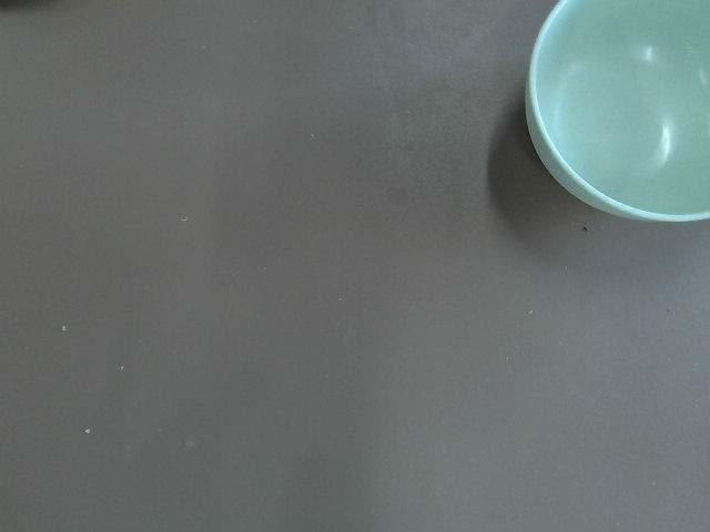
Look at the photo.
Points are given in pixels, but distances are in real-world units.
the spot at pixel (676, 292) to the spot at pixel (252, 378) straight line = 25.0 cm.
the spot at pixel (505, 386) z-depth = 29.4 cm.
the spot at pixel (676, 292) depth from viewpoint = 29.7 cm.
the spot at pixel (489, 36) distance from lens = 31.3 cm.
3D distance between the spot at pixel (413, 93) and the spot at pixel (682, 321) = 20.6 cm.
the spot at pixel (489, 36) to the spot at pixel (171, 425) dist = 29.9 cm.
